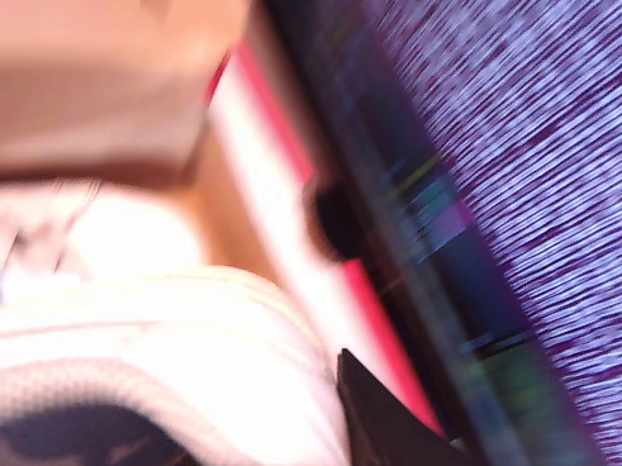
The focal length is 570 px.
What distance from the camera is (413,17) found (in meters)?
0.24

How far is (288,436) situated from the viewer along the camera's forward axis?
7.8cm

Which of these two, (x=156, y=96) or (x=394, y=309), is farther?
(x=156, y=96)

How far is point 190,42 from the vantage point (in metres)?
0.28

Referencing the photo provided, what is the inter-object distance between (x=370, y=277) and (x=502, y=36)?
0.353 feet

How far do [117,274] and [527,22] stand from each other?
19.8cm

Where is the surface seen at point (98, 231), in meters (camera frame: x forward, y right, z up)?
(0.273, -0.101, 0.001)

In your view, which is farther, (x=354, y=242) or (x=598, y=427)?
(x=354, y=242)

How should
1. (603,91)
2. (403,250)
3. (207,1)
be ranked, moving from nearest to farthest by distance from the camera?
(603,91), (403,250), (207,1)

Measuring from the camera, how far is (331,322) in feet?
0.83

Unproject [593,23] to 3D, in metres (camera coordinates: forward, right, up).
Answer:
(0.186, 0.090, 0.067)

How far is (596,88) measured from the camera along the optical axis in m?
0.19

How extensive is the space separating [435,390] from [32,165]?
0.721 ft

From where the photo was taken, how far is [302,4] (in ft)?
0.96

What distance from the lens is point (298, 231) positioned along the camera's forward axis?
10.38 inches

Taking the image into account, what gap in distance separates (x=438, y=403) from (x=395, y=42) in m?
0.15

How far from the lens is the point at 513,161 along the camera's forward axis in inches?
8.32

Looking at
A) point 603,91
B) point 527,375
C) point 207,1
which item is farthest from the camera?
point 207,1

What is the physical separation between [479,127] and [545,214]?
4.2cm

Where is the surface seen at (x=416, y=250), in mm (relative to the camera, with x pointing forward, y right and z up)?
(249, 46, -7)

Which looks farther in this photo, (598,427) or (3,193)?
(3,193)

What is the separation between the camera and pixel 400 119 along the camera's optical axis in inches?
9.88

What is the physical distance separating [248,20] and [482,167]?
0.465 ft
